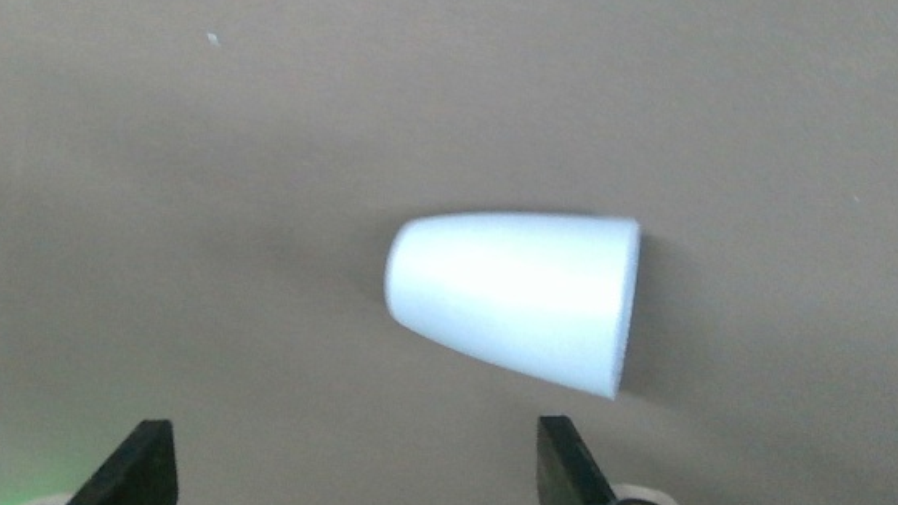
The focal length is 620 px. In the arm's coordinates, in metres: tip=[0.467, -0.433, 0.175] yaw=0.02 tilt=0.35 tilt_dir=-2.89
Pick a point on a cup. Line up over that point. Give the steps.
Cup: at (520, 297)
Spot straight below the gripper: (472, 309)
Gap right in the picture ≈ 0.022 m
Gap up in the picture ≈ 0.009 m
Picture right, in the arm's axes = (cos(yaw), sin(yaw)) = (cos(0.02), sin(0.02)) = (1.000, 0.020)
Picture up, in the arm's axes = (-sin(yaw), cos(yaw)) = (-0.020, 1.000)
Move = gap right × picture right + gap up × picture up = 0.022 × (1.000, 0.020) + 0.009 × (-0.020, 1.000) = (0.022, 0.009) m
Goal = tip + move = (0.467, -0.433) + (0.022, 0.009) = (0.489, -0.424) m
Distance to move = √(0.022² + 0.009²) = 0.024 m
Lined up before the move (within 0.02 m)? 0.024 ≥ 0.02, so no
